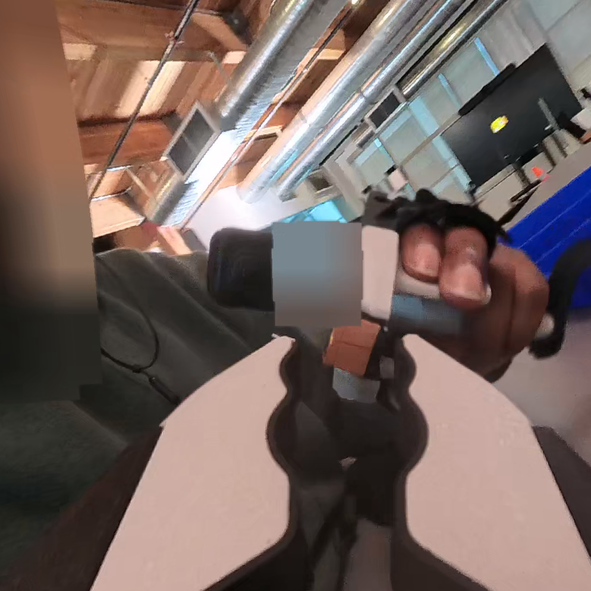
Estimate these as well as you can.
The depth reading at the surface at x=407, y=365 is eleven centimetres.
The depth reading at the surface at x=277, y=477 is eight centimetres.
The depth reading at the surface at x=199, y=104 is four hundred forty centimetres.
